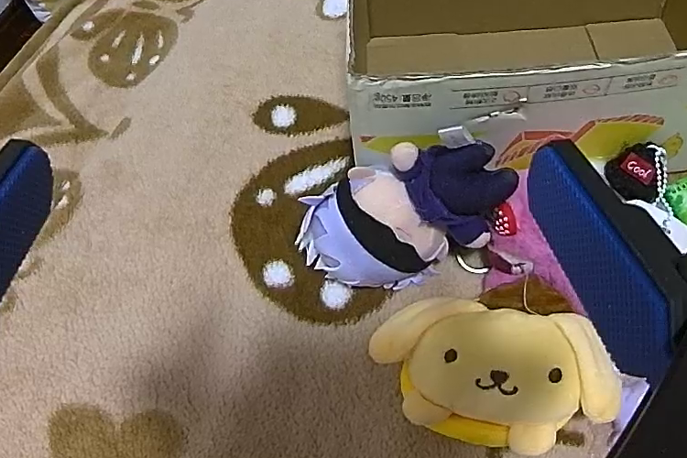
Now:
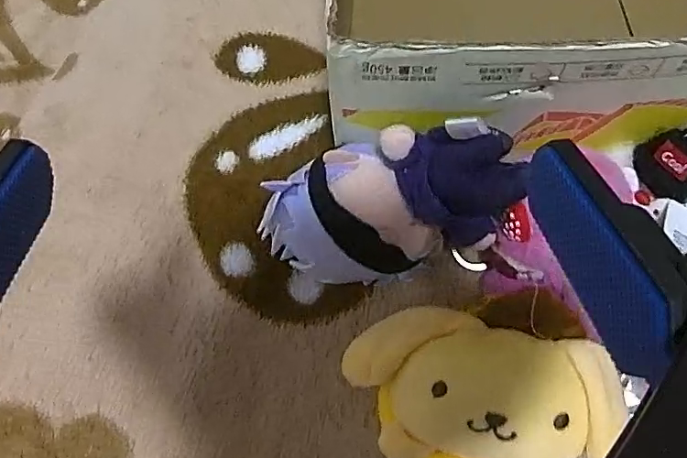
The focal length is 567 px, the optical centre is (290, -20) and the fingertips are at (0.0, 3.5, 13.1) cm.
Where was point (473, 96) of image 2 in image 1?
[461, 119]
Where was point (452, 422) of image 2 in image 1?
[463, 383]
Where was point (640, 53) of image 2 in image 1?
[589, 74]
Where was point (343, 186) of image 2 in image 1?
[363, 195]
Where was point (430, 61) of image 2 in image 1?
[425, 89]
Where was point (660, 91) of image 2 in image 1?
[616, 108]
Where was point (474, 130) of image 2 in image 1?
[462, 139]
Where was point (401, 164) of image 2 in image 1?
[409, 176]
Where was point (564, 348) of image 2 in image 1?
[553, 320]
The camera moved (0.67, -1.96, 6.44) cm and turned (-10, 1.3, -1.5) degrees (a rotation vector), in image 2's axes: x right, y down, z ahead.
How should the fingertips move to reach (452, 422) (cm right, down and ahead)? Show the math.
Same point in image 1: (463, 383)
Lens distortion: too large to triangulate
Depth ~ 14.7 cm
Right of the camera ~ 5.7 cm
Down from the camera ~ 15.5 cm
Offset = (right, down, depth) - fingertips = (5.7, 15.5, 14.7) - (0.0, 3.5, 13.1) = (5.7, 12.0, 1.6) cm
Between the fingers? no
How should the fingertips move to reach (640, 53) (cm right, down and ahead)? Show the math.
Same point in image 1: (589, 74)
Lens distortion: too large to triangulate
Depth ~ 16.9 cm
Right of the camera ~ 12.2 cm
Down from the camera ~ 2.5 cm
Offset = (right, down, depth) - fingertips = (12.2, 2.5, 16.9) - (0.0, 3.5, 13.1) = (12.2, -1.0, 3.8) cm
Between the fingers? no
